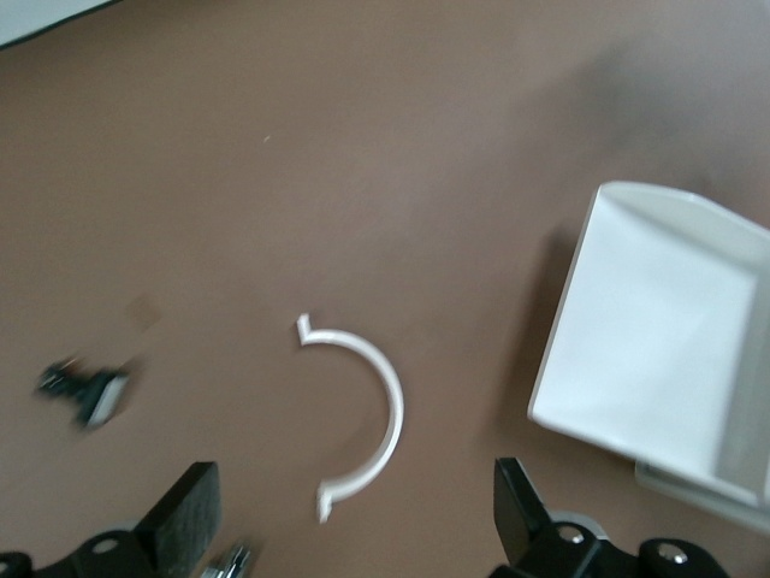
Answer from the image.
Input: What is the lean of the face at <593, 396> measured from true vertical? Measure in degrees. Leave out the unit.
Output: 87
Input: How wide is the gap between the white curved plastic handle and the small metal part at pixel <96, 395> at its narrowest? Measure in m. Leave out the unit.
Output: 0.156
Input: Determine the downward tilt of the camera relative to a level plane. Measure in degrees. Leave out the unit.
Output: 75
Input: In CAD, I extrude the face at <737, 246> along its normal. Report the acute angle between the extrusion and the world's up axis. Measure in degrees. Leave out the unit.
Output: 68
